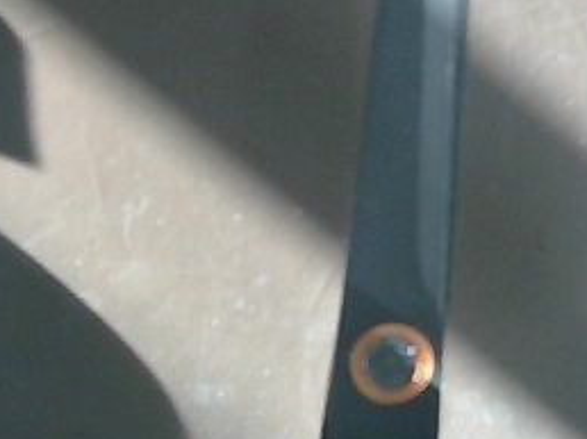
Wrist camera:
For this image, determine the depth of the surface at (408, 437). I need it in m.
0.133

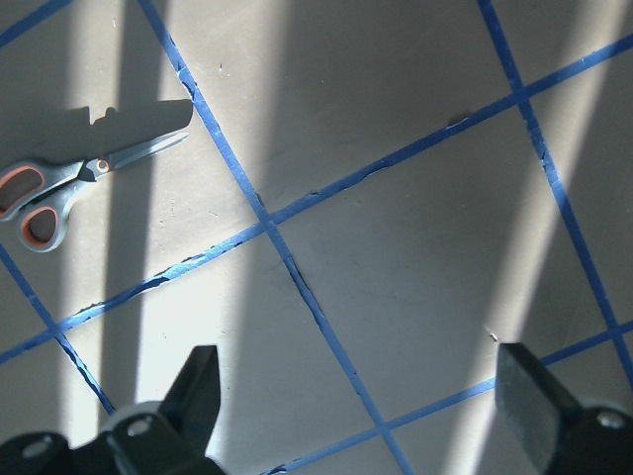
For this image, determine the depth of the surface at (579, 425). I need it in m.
0.096

